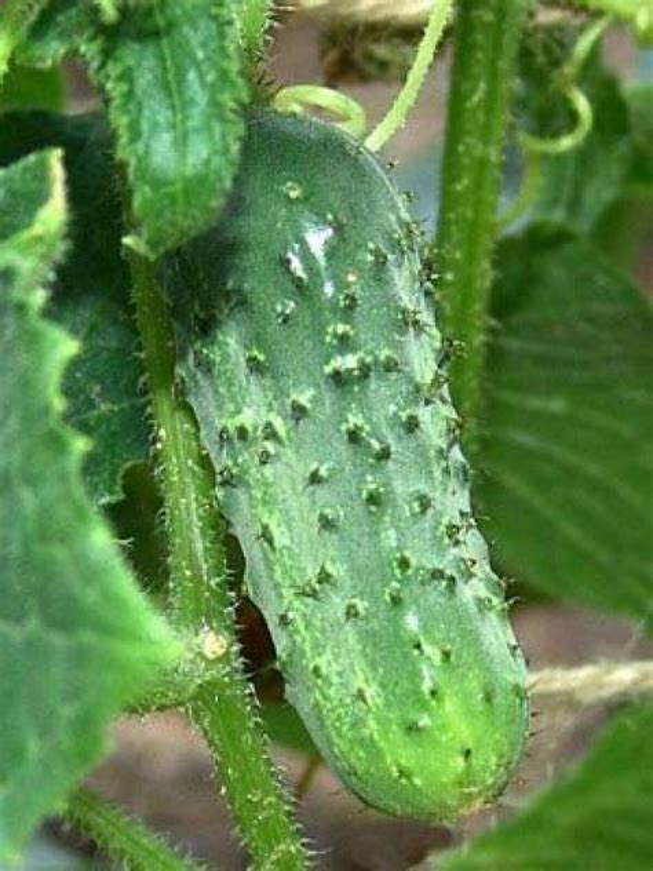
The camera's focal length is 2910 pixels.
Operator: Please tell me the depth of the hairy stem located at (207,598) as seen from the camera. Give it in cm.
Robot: 43.9
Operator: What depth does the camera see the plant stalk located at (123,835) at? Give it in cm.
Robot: 43.9
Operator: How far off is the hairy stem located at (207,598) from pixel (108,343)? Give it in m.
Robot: 0.058
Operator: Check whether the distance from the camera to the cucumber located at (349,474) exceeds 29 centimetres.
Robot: Yes.
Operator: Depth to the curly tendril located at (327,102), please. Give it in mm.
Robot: 471
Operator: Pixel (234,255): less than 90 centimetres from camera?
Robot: Yes.
